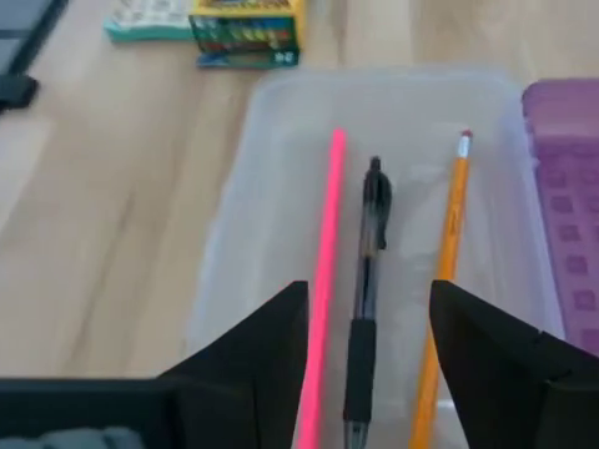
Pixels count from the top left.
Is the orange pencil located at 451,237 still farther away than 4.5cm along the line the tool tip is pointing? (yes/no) yes
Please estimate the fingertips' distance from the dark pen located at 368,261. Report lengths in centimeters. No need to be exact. 8
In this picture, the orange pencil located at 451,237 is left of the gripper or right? right
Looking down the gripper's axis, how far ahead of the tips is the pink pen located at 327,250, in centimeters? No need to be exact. 8
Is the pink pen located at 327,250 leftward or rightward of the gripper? left
